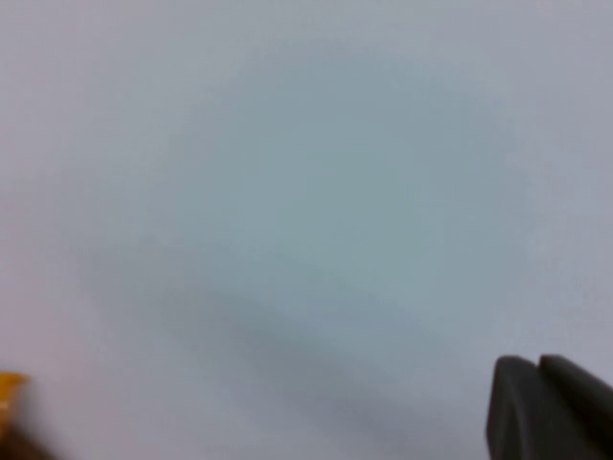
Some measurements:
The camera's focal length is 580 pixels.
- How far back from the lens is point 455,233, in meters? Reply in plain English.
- Point 455,233 has a depth from the camera of 0.273 meters.
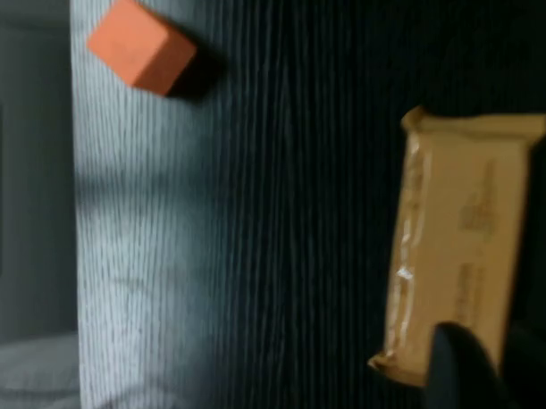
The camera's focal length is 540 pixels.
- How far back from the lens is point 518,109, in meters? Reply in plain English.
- Point 518,109 has a depth from the camera of 0.270 meters.
